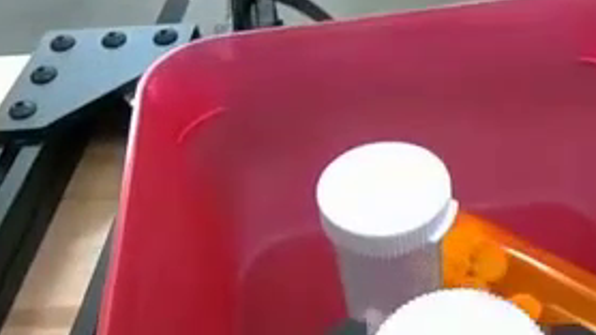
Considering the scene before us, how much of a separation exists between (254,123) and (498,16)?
0.227ft

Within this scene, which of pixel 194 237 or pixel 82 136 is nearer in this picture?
pixel 194 237

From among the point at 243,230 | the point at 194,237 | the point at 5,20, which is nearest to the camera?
the point at 194,237

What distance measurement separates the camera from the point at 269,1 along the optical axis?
0.267 metres

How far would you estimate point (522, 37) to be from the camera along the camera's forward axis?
0.175 m

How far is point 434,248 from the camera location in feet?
0.457

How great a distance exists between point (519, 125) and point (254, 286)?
9.0 centimetres

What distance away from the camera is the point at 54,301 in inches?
8.72

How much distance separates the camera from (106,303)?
126 millimetres

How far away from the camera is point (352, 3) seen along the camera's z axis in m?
1.895

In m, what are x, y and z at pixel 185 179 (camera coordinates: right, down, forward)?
(-0.028, 0.003, 0.182)

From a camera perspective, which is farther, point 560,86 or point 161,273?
point 560,86

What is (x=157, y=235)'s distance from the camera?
6.11 inches

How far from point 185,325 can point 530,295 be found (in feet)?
0.272

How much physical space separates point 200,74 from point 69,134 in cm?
9.8

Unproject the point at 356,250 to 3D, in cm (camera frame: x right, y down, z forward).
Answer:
(1.2, 1.6, 13.5)

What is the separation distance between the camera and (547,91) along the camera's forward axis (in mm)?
185

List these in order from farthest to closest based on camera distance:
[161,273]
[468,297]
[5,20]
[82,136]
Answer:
[5,20]
[82,136]
[161,273]
[468,297]

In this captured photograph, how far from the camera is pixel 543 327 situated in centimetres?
16.1

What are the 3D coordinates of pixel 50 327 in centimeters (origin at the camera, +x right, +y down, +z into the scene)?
(-7.2, 4.8, 21.4)

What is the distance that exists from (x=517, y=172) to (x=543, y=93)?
0.092 feet

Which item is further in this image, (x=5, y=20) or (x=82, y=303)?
(x=5, y=20)

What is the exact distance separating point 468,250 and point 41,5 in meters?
2.189
